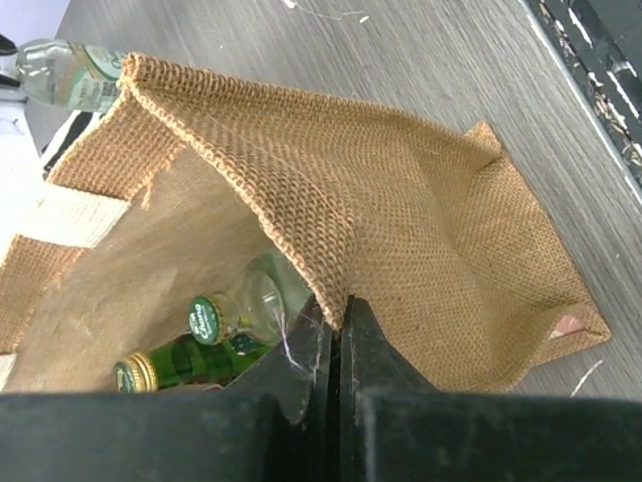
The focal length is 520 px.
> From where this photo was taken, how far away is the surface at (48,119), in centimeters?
79.6 cm.
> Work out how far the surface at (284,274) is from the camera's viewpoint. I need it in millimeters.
297 mm.
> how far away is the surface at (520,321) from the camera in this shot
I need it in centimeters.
28.2 cm.
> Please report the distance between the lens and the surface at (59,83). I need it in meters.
0.491 m.
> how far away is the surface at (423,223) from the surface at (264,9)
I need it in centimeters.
33.7 cm.
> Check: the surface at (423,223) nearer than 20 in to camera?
Yep.
